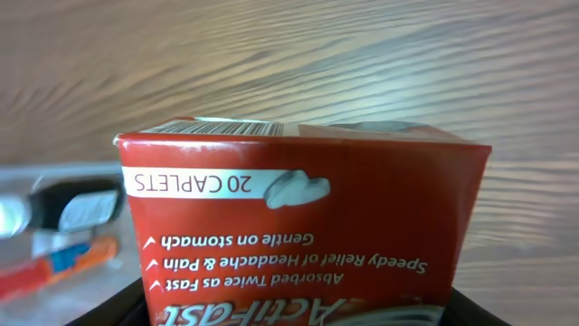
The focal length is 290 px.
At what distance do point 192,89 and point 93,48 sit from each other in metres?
0.14

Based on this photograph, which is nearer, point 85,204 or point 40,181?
point 85,204

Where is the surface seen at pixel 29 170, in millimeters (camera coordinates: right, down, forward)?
(-323, 11, 365)

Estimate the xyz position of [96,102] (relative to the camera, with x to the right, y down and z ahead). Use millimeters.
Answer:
(-222, -69, 340)

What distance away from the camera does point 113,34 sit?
1.095 ft

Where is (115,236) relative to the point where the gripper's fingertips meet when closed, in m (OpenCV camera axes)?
(-0.197, 0.052, 0.240)

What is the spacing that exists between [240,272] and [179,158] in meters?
0.03

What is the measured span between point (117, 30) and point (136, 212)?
0.36 meters

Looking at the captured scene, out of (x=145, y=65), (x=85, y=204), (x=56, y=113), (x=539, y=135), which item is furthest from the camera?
(x=56, y=113)

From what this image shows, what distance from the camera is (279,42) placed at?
0.944ft

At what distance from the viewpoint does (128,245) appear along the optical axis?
331 mm

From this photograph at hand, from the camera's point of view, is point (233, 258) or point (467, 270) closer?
point (233, 258)

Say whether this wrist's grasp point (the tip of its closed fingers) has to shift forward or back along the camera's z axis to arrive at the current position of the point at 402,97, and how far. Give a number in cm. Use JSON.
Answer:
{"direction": "forward", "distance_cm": 16.7}

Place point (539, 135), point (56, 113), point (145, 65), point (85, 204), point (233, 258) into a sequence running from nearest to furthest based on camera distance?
point (233, 258) < point (539, 135) < point (85, 204) < point (145, 65) < point (56, 113)

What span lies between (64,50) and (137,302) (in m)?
0.41

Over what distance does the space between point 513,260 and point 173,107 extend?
350 millimetres

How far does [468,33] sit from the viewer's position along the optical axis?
249 millimetres

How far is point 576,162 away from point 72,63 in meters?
0.51

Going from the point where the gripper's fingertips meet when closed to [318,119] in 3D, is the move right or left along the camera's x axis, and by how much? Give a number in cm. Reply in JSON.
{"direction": "right", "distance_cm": 3.1}

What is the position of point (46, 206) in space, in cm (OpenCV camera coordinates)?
(-21.9, 4.1, 26.5)

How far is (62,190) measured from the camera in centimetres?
27.4

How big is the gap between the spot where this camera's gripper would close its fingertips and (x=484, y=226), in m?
0.23

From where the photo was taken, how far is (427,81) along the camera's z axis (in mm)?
257

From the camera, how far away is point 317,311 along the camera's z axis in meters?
0.06

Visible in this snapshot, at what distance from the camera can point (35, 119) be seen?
14.24 inches

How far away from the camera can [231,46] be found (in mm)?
300

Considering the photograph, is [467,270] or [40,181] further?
[40,181]
